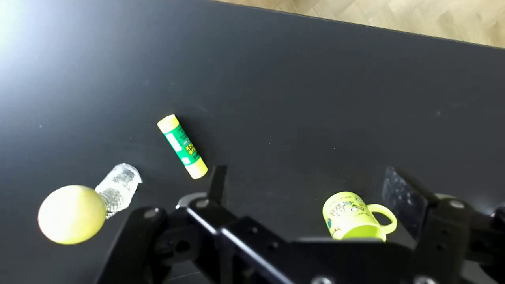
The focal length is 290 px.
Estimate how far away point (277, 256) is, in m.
0.080
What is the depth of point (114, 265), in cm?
8.3
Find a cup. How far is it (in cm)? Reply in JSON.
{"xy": [351, 221], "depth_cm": 49.8}
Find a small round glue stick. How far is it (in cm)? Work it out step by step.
Position in the image: (169, 125)
Edge pixels: (164, 118), (201, 176)
Size in pixels = √((201 - 164)² + (176 - 118)²) = 69 px
Real size ≈ 11.7 cm
Depth = focal length × real size / size in pixels = 290 × 11.7 / 69 = 49.2 cm
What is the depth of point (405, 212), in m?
0.139
